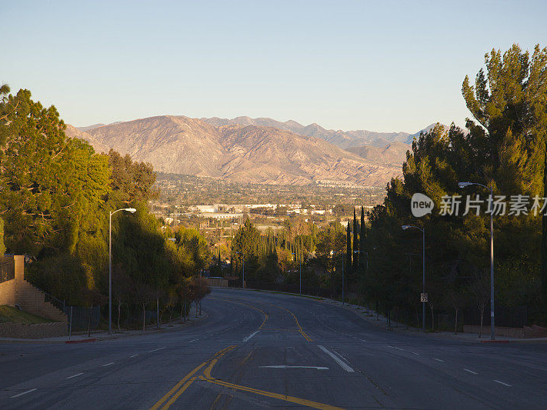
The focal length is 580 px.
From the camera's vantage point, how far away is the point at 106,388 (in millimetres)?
14432

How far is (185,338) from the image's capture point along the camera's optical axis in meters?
42.6

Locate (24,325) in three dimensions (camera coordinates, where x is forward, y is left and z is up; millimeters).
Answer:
(35979, 15411, -7421)

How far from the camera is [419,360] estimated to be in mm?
21528

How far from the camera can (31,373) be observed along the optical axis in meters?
17.6

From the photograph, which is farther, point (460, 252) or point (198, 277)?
point (198, 277)

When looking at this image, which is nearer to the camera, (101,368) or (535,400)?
(535,400)

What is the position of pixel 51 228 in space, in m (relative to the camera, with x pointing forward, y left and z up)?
(48.11, 18.32, -1.91)

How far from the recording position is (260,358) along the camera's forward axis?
21610 millimetres

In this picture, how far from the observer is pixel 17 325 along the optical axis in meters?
35.4

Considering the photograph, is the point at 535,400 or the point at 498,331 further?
the point at 498,331

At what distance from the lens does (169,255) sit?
208ft

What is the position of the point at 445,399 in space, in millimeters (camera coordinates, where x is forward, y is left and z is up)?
(12732, -3755, -4261)

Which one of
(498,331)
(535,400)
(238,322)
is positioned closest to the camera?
(535,400)

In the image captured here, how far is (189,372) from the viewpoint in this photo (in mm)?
17220

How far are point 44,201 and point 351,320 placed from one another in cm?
4120

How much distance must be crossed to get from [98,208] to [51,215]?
4944 millimetres

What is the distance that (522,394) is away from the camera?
45.0 ft

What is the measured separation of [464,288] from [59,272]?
33889mm

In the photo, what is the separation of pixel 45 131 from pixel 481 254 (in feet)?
124

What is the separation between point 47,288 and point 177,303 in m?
29.1

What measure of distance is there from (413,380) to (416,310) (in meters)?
46.0

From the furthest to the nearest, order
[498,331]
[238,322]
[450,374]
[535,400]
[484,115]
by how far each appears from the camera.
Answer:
[238,322] → [484,115] → [498,331] → [450,374] → [535,400]
